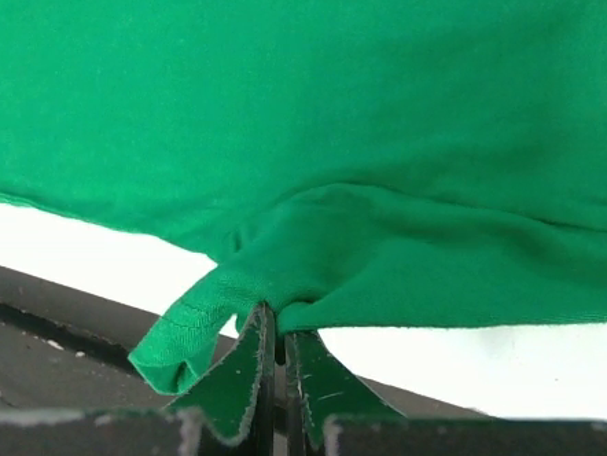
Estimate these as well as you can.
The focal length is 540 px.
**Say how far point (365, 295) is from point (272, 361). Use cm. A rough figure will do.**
Around 10 centimeters

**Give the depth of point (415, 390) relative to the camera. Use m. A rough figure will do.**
Around 0.23 meters

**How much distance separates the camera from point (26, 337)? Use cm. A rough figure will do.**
Around 36 centimeters

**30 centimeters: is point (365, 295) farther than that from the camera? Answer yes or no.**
No

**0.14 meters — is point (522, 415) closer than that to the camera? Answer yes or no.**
No

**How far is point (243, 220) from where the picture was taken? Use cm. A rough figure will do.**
Around 26 centimeters

